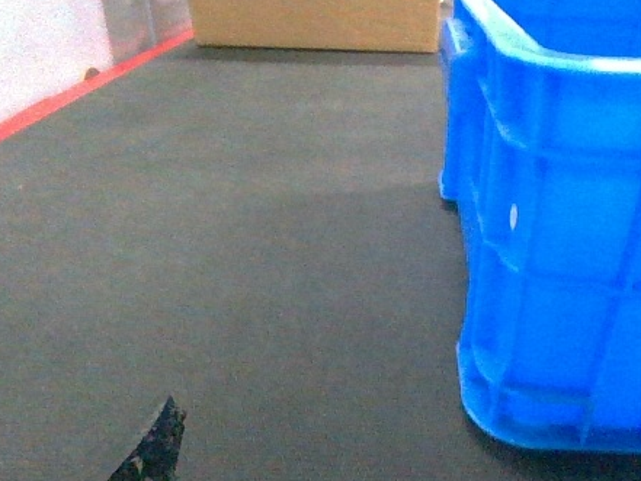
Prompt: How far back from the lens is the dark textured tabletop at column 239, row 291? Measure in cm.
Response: 38.4

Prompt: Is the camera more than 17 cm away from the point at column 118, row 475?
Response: no

